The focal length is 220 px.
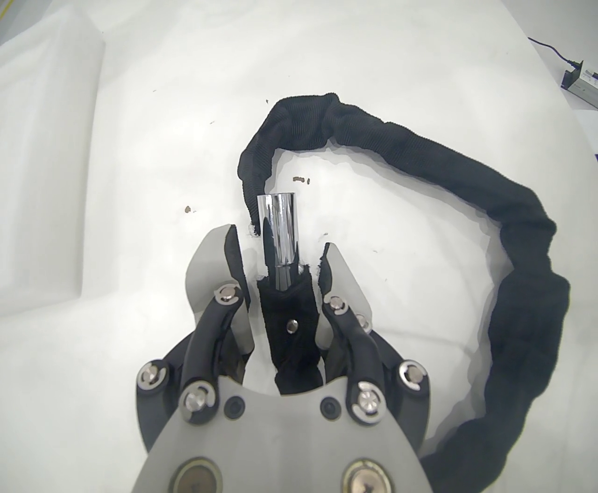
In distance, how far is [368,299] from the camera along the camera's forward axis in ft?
0.416

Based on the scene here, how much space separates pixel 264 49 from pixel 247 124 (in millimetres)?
84

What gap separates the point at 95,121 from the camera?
0.199 m

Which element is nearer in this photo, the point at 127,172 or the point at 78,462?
the point at 78,462

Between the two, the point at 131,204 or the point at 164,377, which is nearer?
the point at 164,377

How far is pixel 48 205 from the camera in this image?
0.148 m

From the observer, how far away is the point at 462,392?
4.22 inches

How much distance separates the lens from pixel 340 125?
140mm

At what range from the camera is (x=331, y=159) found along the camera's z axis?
0.153 metres

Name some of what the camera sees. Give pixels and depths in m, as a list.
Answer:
- black sleeve (290, 327): 0.108 m

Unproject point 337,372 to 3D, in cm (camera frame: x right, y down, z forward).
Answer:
(1.8, 4.3, 7.8)

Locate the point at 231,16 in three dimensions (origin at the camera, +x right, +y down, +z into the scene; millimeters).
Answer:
(-55, -237, 210)

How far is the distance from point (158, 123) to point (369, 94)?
0.174m

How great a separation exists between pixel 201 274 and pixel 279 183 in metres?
0.086

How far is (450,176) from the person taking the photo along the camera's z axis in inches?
4.96

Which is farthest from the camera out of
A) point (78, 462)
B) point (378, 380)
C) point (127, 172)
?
point (127, 172)

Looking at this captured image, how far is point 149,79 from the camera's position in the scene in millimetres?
202

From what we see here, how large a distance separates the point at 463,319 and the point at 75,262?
0.256 m
